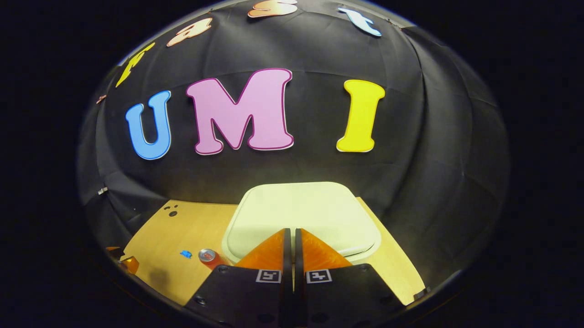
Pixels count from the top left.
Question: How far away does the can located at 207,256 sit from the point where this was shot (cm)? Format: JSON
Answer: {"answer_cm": 27.0}

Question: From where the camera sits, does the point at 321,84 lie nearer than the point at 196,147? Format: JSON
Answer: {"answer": true}

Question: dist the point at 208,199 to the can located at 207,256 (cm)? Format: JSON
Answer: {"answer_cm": 44.0}

